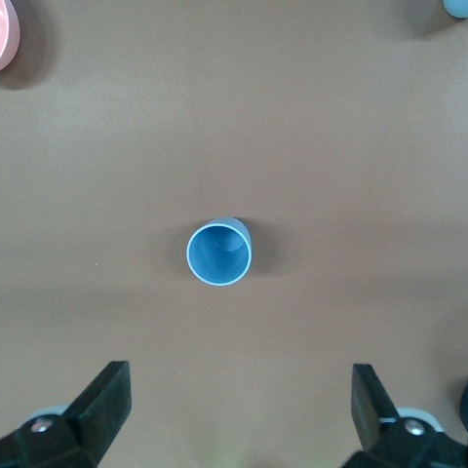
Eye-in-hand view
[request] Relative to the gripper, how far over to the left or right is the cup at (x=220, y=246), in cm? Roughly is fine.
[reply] left by 6
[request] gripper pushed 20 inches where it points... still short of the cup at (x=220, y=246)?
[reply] no
